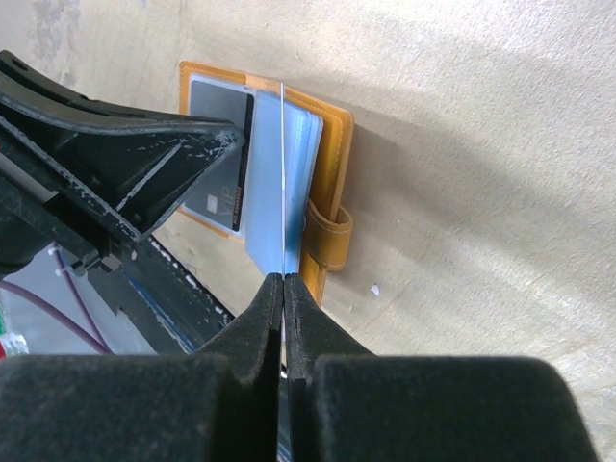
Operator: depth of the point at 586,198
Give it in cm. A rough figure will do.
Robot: 15
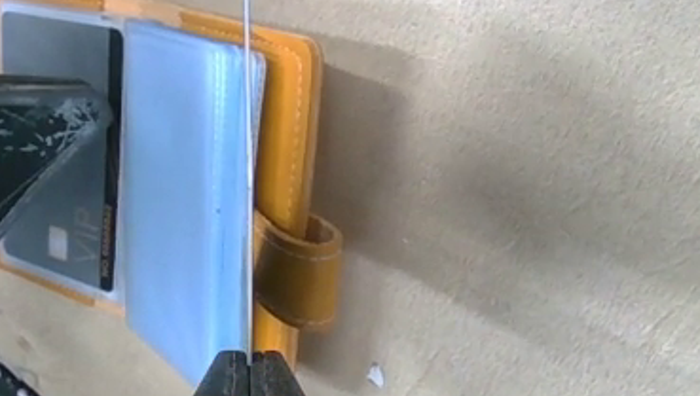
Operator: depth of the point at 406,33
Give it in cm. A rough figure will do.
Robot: 20
